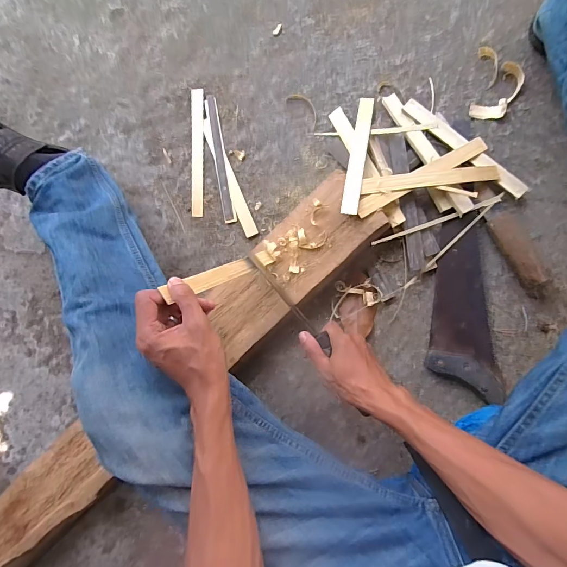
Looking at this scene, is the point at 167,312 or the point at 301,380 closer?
the point at 167,312

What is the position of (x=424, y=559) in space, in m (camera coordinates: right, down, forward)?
(0.134, 0.261, 0.343)

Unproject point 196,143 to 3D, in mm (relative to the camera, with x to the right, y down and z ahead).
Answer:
(-155, -251, 646)

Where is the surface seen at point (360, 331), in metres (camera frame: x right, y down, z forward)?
(0.125, 0.078, 0.585)

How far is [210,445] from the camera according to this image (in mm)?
343

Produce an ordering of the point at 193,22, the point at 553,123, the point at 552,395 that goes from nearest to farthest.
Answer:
the point at 552,395
the point at 553,123
the point at 193,22

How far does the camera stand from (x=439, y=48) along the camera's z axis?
583 mm

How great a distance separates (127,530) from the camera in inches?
25.55

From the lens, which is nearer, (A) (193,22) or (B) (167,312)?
(B) (167,312)

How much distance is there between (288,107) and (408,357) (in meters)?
0.468

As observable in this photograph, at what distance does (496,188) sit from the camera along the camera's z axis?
56.1 cm

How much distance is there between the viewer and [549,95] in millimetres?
551

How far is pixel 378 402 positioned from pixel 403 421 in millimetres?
36

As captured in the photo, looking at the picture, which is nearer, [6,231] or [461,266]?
[461,266]

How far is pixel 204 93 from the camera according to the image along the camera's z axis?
643 millimetres

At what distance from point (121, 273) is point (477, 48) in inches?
25.23

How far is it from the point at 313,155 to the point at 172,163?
0.843ft

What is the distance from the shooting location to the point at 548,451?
35.3 cm

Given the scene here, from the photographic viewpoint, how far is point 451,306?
0.569 metres

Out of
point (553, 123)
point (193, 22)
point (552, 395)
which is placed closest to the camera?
point (552, 395)

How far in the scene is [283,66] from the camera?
62.9cm

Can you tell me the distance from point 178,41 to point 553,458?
819 mm

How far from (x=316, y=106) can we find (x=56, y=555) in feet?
3.031
